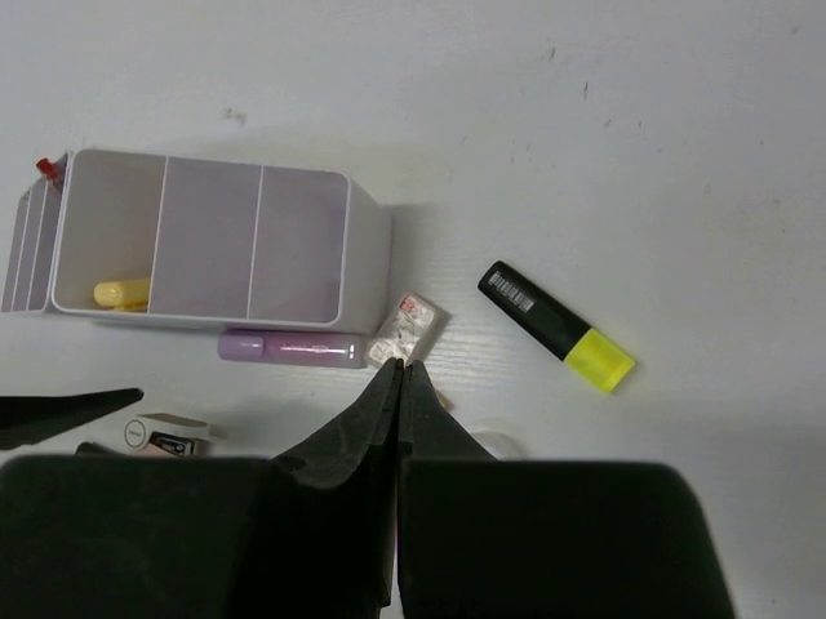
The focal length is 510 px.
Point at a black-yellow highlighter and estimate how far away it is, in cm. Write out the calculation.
Location: (574, 342)
Opposite edges: (484, 274), (623, 378)
Span in the image = √((623 - 484)² + (378 - 274)²) = 174 px
True span ≈ 10.4 cm
Depth = focal length · true span / span in the image = 510 · 10.4 / 174 = 30.5 cm
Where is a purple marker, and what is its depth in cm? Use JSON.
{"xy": [265, 347], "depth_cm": 36.9}
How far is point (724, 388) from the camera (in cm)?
28.7
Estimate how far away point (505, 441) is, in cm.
32.1
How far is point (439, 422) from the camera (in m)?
0.095
